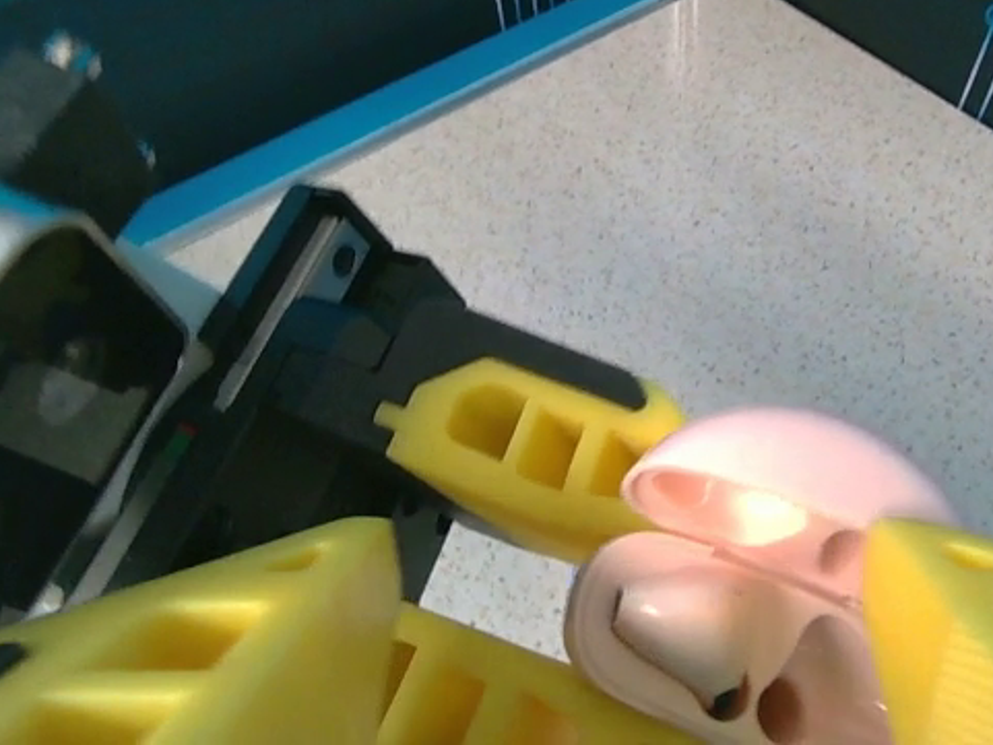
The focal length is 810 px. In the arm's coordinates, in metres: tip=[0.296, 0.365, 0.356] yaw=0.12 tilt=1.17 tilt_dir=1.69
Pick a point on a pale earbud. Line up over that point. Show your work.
Pale earbud: pixel (686, 622)
Going straight down, the gripper lands at: (630, 580)
Gap right in the picture ≈ 0.006 m
Gap up in the picture ≈ -0.006 m
Picture right, in the arm's axes = (cos(yaw), sin(yaw)) = (cos(0.12), sin(0.12)) = (0.993, 0.120)
Picture up, in the arm's axes = (-sin(yaw), cos(yaw)) = (-0.120, 0.993)
Move = gap right × picture right + gap up × picture up = 0.006 × (0.993, 0.120) + (-0.006) × (-0.120, 0.993) = (0.007, -0.005) m
New position = tip + move = (0.296, 0.365) + (0.007, -0.005) = (0.303, 0.360) m
Length of the move = √(0.007² + (-0.005)²) = 0.009 m
Already lined up (within 0.02 m)? 0.009 < 0.02, so yes
